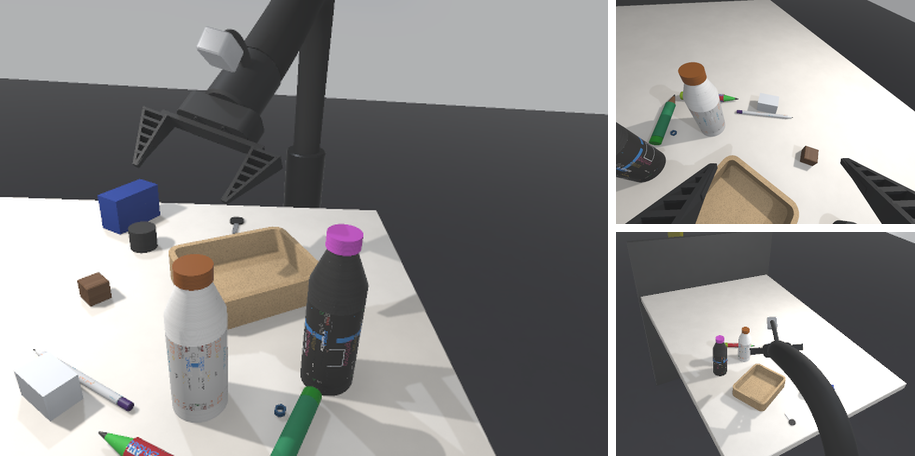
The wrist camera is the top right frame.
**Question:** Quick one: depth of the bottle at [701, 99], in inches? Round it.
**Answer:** 7

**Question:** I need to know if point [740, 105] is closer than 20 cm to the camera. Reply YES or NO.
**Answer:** NO.

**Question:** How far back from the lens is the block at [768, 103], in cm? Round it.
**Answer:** 30

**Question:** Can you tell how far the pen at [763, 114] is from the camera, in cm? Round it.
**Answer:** 31

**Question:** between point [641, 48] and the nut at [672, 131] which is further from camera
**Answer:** point [641, 48]

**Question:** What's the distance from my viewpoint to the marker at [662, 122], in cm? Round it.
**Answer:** 26

